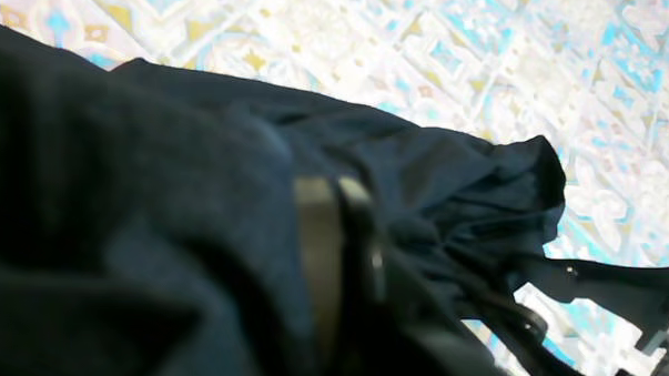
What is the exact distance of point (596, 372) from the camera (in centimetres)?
40.0

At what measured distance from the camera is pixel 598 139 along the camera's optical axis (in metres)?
0.594

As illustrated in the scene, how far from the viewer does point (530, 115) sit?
1.809 feet

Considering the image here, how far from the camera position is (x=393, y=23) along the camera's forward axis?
51.5 cm

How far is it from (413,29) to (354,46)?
0.075m

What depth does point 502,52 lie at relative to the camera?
0.579 m

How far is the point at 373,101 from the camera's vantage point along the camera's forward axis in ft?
1.475

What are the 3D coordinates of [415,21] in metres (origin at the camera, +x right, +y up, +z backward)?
(0.066, 0.137, -0.530)

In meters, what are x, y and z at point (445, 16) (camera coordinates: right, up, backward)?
(0.096, 0.149, -0.562)

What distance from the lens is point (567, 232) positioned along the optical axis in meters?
0.494

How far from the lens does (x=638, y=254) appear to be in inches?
20.84

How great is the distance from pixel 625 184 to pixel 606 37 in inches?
8.51

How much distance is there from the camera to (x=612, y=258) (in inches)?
19.98

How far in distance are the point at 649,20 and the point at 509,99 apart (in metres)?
0.366

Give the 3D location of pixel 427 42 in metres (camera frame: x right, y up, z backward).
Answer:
(0.076, 0.118, -0.525)
